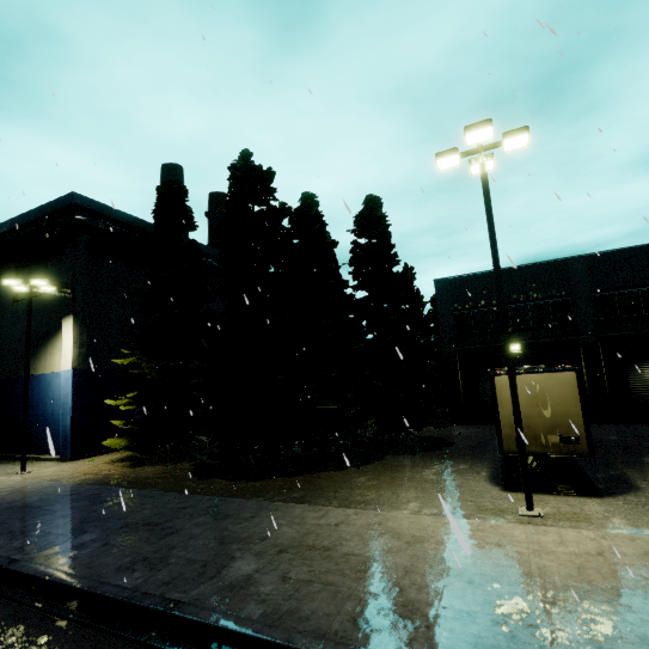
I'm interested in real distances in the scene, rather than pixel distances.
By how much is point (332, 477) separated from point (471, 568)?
793cm

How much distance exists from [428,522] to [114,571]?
688cm

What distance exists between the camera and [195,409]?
22.0m

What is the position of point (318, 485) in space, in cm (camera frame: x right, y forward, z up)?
(-23, 1340, -565)

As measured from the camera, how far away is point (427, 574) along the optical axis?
22.4 feet

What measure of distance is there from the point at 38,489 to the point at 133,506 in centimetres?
601

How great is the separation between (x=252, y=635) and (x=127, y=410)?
77.5ft

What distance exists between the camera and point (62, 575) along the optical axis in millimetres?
7440

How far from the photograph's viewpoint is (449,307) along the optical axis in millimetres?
27006

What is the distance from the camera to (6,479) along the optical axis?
54.9ft

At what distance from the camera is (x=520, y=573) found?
22.0ft

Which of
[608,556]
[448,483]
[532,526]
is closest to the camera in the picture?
[608,556]

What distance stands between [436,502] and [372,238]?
14.9 m

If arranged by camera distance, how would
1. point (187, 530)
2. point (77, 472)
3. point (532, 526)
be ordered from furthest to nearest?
point (77, 472)
point (187, 530)
point (532, 526)

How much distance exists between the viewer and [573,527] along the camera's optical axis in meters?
8.84

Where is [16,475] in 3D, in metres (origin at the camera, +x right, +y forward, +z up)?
(-15.47, 18.63, -7.53)

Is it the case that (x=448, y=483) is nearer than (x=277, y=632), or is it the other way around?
(x=277, y=632)

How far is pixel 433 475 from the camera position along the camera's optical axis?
45.7 feet

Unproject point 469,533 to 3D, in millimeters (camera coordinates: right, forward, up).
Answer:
(3129, 8430, -4544)

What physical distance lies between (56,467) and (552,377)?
23.2 metres

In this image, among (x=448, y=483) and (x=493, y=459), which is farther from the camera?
(x=493, y=459)

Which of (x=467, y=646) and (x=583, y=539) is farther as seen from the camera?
(x=583, y=539)

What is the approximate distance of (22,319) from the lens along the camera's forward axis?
25.4 m
